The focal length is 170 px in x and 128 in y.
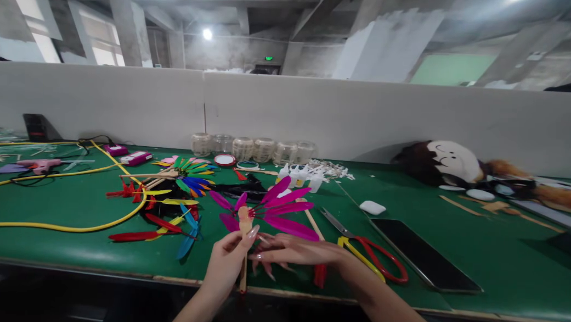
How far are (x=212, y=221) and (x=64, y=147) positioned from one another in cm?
82.3

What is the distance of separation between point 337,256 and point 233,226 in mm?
154

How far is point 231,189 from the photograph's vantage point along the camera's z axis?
0.471 metres

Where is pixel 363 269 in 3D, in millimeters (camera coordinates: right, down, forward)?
(94, 184, 260)

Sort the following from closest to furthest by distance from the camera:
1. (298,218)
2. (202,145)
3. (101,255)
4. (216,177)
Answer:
1. (101,255)
2. (298,218)
3. (216,177)
4. (202,145)

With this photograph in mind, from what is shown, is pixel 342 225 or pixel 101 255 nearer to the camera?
pixel 101 255

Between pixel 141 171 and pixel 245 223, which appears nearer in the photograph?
pixel 245 223

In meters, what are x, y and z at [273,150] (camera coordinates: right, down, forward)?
(-0.046, -0.051, 0.683)

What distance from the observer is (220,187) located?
470 millimetres

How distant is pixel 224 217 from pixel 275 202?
0.106 metres

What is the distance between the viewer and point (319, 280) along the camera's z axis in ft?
0.992

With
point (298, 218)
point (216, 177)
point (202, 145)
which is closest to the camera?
point (298, 218)

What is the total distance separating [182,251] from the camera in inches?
10.44

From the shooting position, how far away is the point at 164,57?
5.355m

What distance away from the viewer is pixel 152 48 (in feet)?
16.067

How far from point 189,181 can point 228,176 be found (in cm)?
12.9

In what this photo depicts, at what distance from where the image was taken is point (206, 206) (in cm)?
39.0

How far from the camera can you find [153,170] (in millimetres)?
488

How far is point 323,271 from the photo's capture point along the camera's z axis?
1.047 feet

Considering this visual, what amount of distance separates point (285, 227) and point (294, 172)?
0.313 meters

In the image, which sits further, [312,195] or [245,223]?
[312,195]

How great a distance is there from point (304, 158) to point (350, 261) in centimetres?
53.5

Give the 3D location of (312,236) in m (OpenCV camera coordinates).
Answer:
(0.028, 0.112, 0.211)
